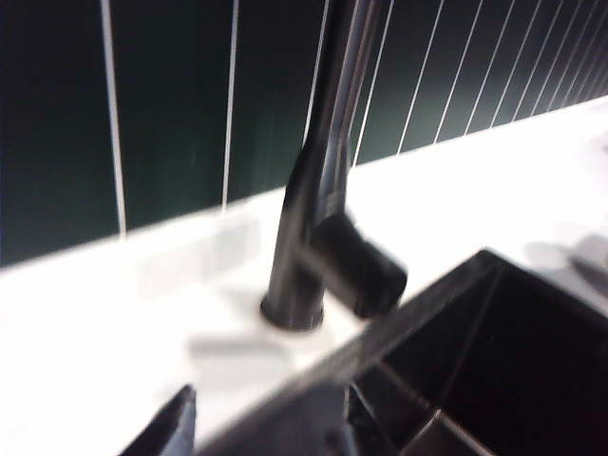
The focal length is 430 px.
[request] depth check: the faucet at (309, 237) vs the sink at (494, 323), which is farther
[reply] The sink is further.
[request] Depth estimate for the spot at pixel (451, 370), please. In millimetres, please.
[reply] Approximately 476 mm.
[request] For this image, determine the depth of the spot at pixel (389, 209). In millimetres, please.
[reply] About 492 mm from the camera.
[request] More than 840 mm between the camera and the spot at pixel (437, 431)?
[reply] no
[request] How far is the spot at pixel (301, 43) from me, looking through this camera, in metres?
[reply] Estimated at 0.308 m.
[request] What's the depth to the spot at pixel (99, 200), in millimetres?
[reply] 258 mm or so.
